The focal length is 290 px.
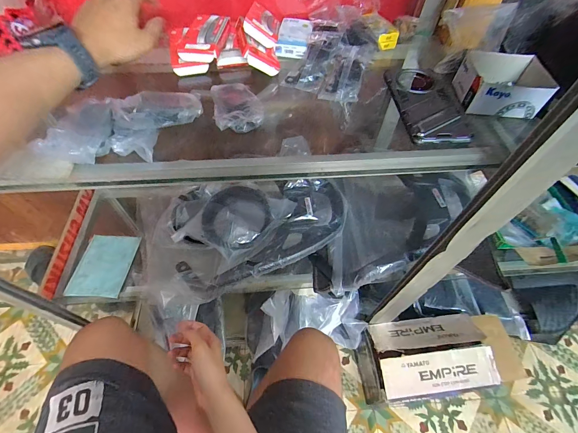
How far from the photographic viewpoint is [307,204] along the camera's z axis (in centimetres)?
64.9

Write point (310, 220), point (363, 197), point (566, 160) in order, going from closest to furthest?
point (566, 160), point (310, 220), point (363, 197)

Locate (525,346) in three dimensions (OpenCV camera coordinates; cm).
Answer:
(80.5, 44.2, 97.2)

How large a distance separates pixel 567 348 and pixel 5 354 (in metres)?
1.882

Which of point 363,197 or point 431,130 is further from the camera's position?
point 363,197

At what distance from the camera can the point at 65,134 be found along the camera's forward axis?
322mm

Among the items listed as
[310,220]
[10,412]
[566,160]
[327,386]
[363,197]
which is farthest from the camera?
[10,412]

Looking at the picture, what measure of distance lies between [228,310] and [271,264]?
463 mm

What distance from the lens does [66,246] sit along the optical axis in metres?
0.675

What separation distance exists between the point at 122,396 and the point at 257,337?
492 mm

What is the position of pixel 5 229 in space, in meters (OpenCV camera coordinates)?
(-1.021, 0.046, 1.031)

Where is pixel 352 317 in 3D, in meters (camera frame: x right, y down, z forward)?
(0.191, 0.305, 0.864)

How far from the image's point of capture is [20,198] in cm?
102.2

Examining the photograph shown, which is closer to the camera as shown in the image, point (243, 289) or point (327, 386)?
point (327, 386)

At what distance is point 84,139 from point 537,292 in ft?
4.113

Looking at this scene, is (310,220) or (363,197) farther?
(363,197)

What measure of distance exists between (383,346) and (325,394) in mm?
355

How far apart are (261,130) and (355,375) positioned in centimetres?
83.8

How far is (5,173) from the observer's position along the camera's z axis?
32.9 centimetres

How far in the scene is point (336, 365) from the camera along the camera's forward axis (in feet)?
1.768

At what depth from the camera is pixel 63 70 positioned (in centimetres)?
30.0

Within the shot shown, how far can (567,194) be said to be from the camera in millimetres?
742

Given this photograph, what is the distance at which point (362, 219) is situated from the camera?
2.274 feet
